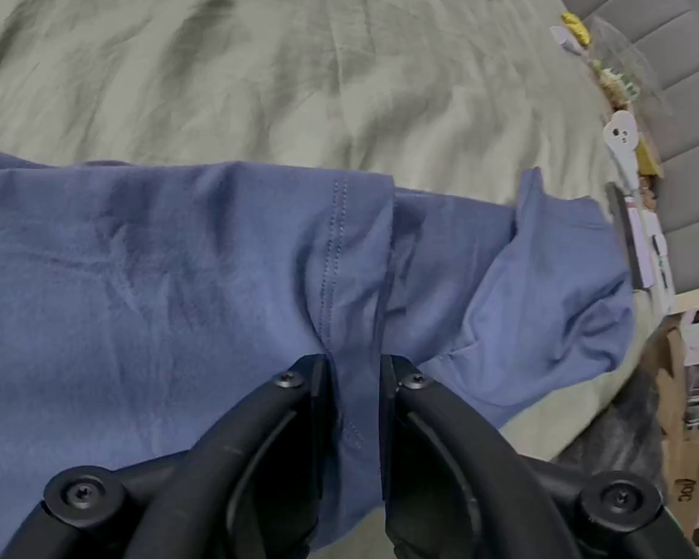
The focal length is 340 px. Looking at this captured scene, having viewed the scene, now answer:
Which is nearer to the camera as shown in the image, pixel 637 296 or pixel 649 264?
pixel 637 296

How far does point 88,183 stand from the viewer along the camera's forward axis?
0.10 meters

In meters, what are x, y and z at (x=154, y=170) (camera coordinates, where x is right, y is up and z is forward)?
(-0.071, 0.036, 0.107)

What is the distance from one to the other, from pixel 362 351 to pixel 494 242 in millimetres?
101

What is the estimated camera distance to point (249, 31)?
14.3cm

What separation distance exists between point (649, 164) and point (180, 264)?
31.62 inches

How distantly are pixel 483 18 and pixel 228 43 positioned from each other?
13.26 inches

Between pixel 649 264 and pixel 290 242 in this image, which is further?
pixel 649 264

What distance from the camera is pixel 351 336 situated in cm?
13.0

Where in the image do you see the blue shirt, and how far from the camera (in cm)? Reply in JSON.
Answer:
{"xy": [100, 307], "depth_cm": 10.1}

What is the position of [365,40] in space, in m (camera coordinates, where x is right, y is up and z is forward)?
(0.010, 0.155, 0.188)

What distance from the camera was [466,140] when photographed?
223 mm

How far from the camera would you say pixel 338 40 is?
0.17m

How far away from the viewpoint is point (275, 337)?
125 millimetres

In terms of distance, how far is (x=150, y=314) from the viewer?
10.9 centimetres

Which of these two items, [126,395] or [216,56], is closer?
[126,395]

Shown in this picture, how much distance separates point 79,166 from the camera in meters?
0.10

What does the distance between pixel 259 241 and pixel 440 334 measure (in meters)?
0.09
